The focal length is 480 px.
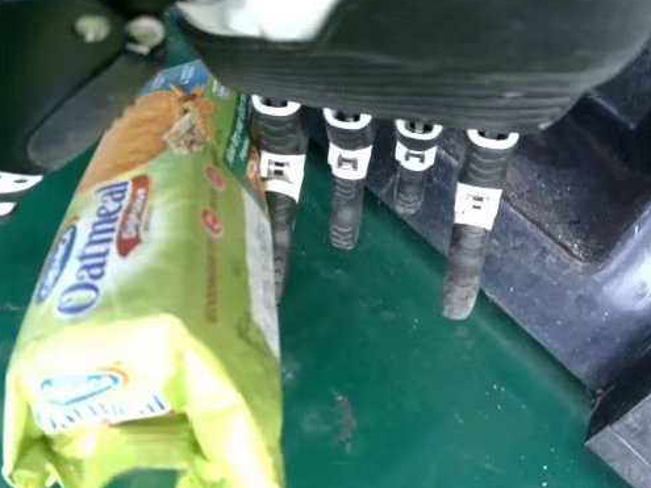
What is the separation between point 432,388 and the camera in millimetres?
169

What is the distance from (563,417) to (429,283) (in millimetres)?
86

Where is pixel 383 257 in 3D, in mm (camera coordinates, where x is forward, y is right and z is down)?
(218, 26, 6)

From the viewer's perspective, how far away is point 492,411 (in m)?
0.17

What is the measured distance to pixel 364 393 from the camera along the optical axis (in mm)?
156

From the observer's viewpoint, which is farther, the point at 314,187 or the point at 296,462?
the point at 314,187

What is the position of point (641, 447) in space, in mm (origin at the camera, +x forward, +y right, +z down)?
(138, 110, 76)

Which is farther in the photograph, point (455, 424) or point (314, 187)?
point (314, 187)

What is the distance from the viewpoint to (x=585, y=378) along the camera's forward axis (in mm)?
183

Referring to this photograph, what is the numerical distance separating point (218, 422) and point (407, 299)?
0.14 m

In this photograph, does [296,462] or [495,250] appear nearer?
[296,462]

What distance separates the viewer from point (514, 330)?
20.6 cm

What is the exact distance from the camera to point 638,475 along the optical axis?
0.14m

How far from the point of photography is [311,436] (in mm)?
136

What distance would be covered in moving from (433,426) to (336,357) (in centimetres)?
4.1

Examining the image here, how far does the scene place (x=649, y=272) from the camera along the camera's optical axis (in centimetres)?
15.4

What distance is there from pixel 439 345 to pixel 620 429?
3.07 inches

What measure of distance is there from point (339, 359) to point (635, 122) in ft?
1.42

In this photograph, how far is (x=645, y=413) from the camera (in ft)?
0.44

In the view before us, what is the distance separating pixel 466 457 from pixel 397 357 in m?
0.04

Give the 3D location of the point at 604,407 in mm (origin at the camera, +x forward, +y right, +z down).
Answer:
(163, 108, 67)
